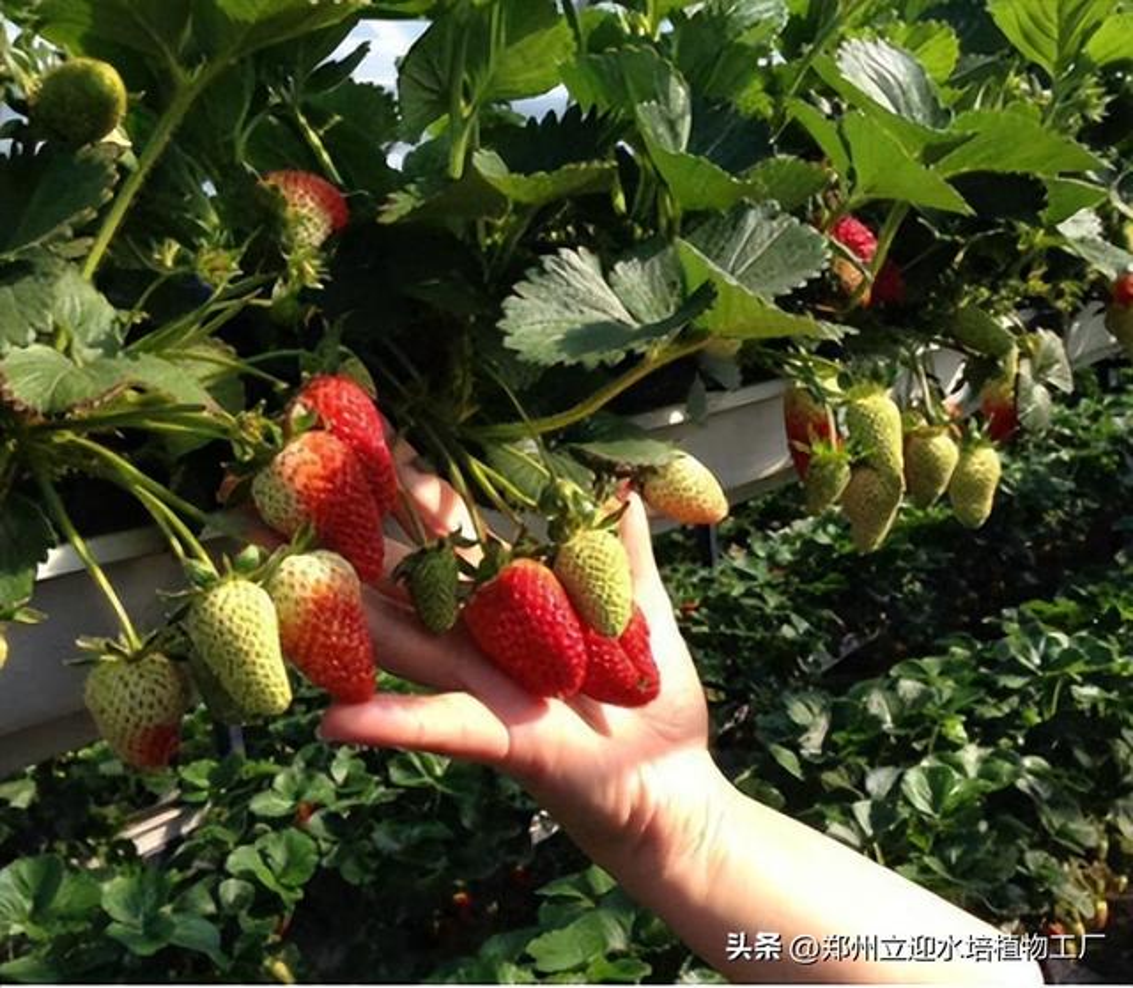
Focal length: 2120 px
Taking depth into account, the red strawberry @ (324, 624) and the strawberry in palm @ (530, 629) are 0.07 metres apart.
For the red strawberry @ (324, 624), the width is 0.03 metres.
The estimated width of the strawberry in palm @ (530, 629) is 0.03 metres.
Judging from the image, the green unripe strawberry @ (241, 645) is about 0.04 metres long.
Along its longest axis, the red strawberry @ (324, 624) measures 0.05 metres.
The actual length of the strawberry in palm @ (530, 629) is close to 0.05 metres.
